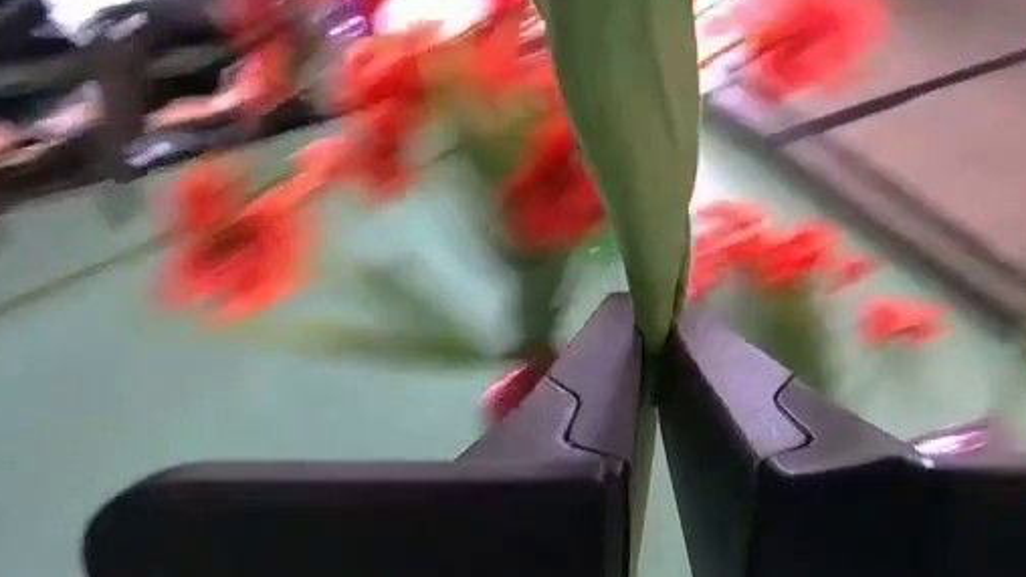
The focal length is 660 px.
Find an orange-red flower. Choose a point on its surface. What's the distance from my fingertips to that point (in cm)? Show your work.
Where the fingertips would meet: at (660, 329), depth ~ 10.9 cm
Orange-red flower: at (897, 321), depth ~ 45.0 cm
Forward = object depth - fingertip depth = 45.0 - 10.9 = 34.1 cm
Right of the fingertips ~ 19.7 cm
Down from the fingertips ~ 5.3 cm
Total distance = sqrt(forward**2 + right**2 + down**2) = sqrt(34.1**2 + 19.7**2 + 5.3**2) = 39.7 cm
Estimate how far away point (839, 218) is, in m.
0.551
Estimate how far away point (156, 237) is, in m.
0.533
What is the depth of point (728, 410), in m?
0.067
